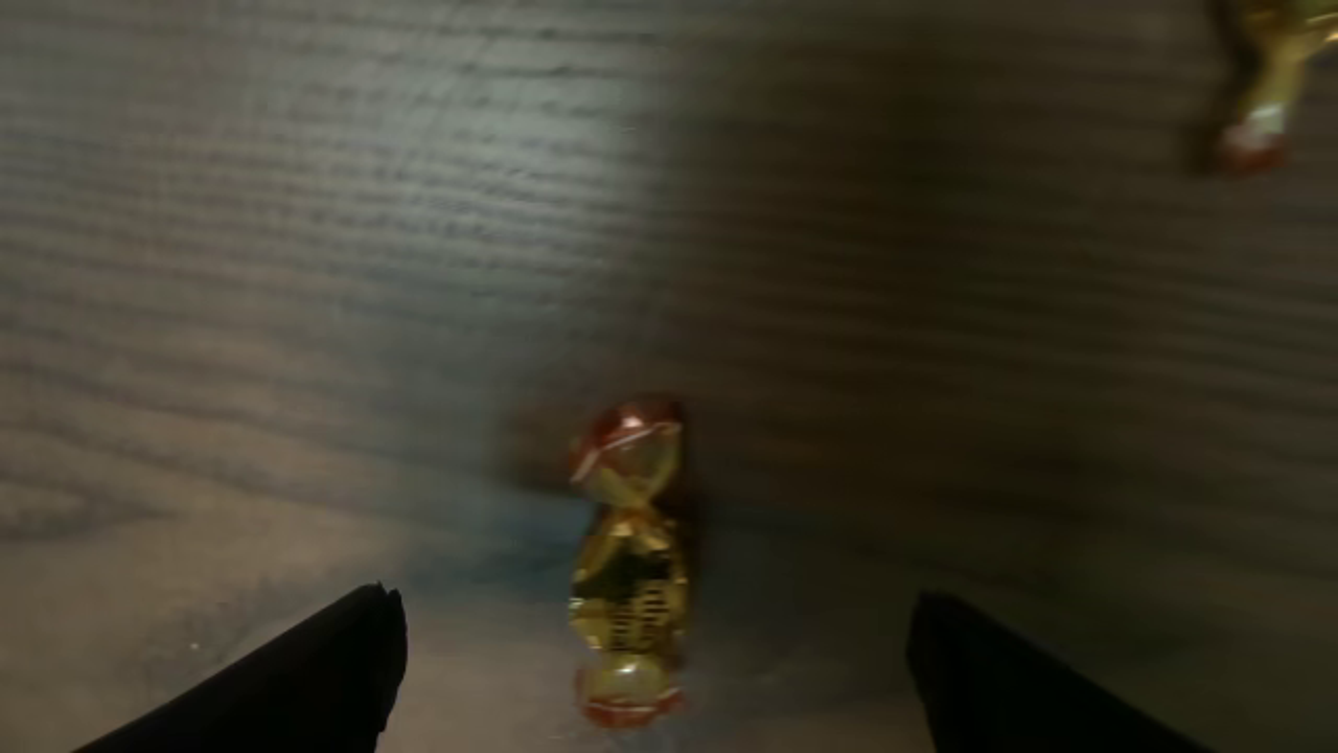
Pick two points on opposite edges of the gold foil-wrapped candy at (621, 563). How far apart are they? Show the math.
Physical size ~ 1.9 cm
Opposite edges: (575, 563), (686, 563)
Size in the image = 686 - 575 = 111 px
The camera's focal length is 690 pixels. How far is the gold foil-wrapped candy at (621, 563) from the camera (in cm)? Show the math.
Distance from the camera = focal length * physical size / size in the image = 690 * 1.9 / 111 = 11.8 cm
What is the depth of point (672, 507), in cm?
12.0
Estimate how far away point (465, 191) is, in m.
0.11
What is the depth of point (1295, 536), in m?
0.12
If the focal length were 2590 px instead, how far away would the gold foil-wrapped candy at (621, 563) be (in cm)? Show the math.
Distance from the camera = focal length * physical size / size in the image = 2590 * 1.9 / 111 = 44.3 cm
